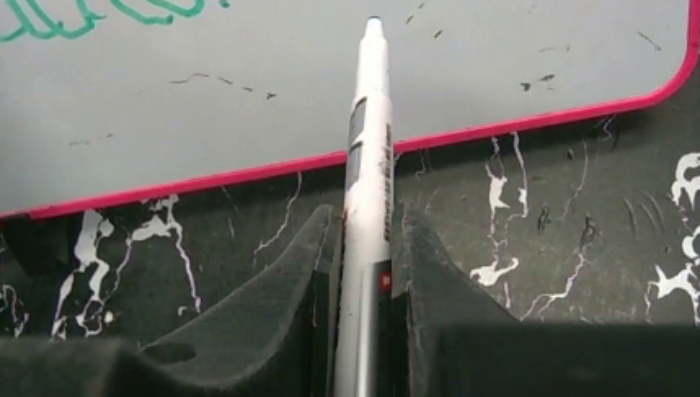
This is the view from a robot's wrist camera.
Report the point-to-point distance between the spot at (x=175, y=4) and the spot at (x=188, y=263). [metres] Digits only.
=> 0.128
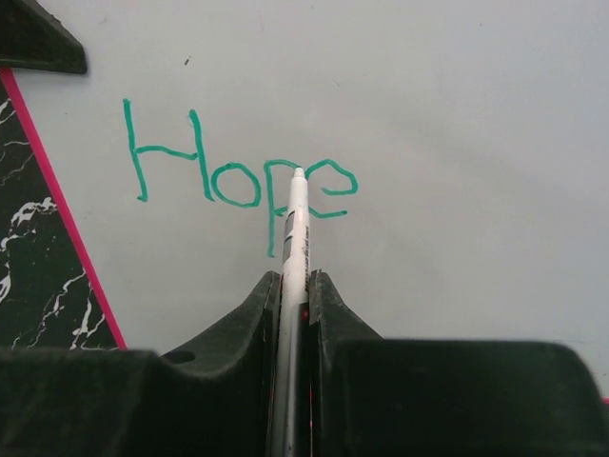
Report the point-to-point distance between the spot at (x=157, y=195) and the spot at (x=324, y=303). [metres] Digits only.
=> 0.158
